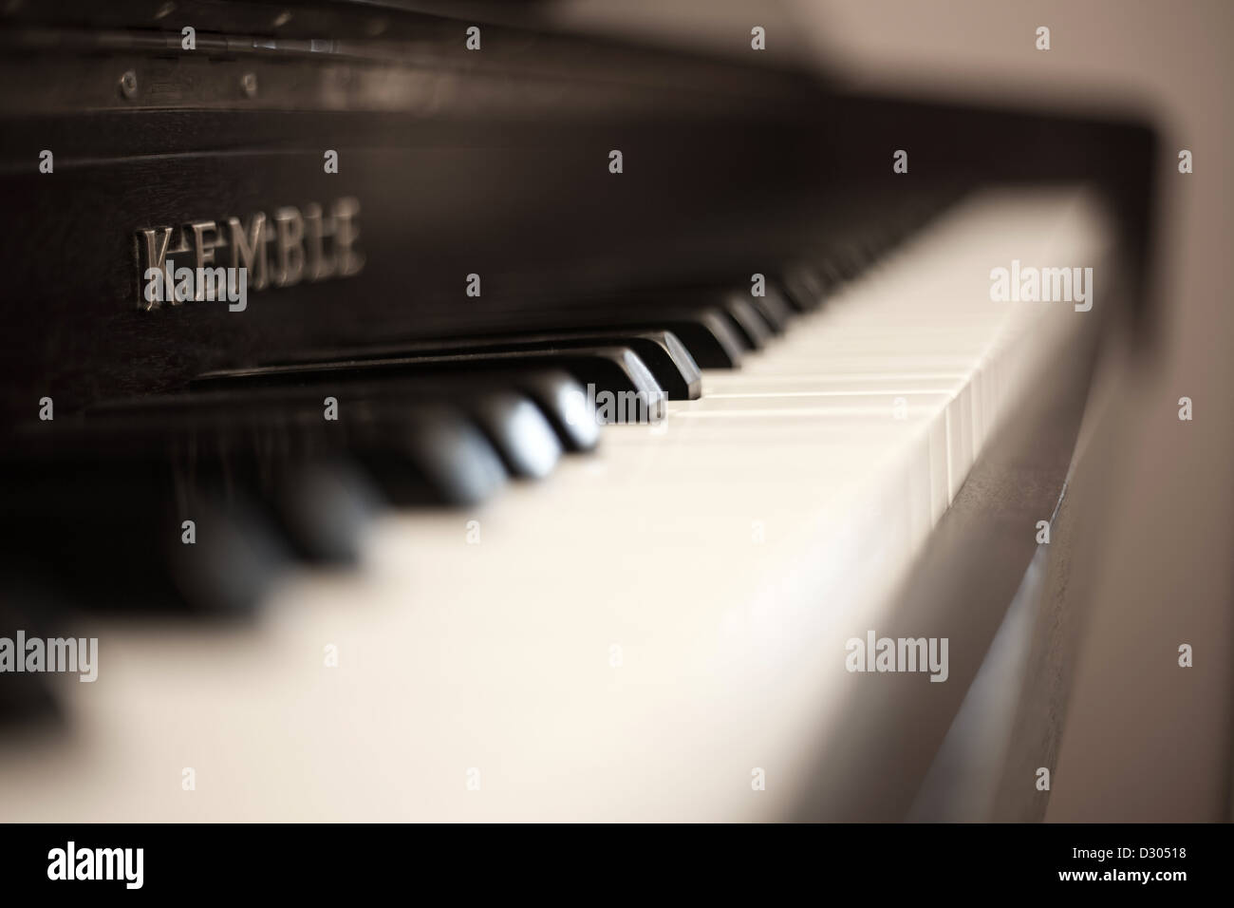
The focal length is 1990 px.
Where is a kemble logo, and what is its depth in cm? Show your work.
Pixel: (248, 254)
Edge pixels: (137, 274), (359, 234)
Size in the image = √((359 − 137)² + (274 − 234)²) = 226 px
Actual size ≈ 4.1 cm
Depth = focal length × actual size / size in the image = 1990 × 4.1 / 226 = 36.1 cm
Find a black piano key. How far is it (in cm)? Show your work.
Pixel: (551, 348)
Edge pixels: (198, 381), (691, 358)
Size in the image = √((691 − 198)² + (381 − 358)²) = 494 px
Actual size ≈ 8.6 cm
Depth = focal length × actual size / size in the image = 1990 × 8.6 / 494 = 34.6 cm
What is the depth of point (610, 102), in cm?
51.6
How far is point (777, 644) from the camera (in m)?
0.25
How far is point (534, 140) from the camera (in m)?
0.48
